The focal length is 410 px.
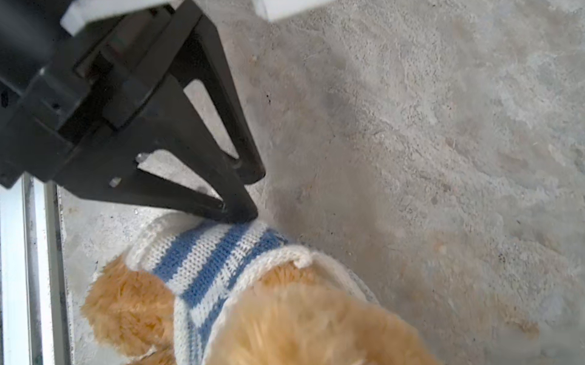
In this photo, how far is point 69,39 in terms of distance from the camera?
0.410ft

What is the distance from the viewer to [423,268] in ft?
0.98

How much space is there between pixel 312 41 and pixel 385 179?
0.13 m

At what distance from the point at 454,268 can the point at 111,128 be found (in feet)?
0.81

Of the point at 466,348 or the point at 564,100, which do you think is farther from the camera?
the point at 564,100

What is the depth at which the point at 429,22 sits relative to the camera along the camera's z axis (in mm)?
350

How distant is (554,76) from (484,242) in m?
0.14

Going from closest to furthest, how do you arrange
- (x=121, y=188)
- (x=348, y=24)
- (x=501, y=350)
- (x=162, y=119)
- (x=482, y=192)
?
(x=162, y=119) → (x=121, y=188) → (x=501, y=350) → (x=482, y=192) → (x=348, y=24)

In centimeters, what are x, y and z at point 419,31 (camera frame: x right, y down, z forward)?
(10.7, -11.9, 34.8)

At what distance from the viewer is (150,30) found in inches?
5.94

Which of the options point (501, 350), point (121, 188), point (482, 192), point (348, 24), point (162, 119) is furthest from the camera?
point (348, 24)

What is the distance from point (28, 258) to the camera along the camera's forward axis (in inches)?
12.81

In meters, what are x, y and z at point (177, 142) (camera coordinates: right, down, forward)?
(-0.043, -0.014, 0.152)

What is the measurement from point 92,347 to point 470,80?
35.0 cm

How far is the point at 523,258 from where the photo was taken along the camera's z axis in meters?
0.30

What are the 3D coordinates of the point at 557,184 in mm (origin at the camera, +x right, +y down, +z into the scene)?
(196, 1, 307)

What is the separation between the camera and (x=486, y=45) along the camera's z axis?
1.118ft

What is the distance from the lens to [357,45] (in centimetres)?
35.0

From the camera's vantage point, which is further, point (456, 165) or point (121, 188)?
point (456, 165)

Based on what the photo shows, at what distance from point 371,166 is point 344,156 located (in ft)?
0.07

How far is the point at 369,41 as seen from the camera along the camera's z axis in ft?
1.15

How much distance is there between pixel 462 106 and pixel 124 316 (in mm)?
285

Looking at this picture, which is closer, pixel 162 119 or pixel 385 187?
pixel 162 119
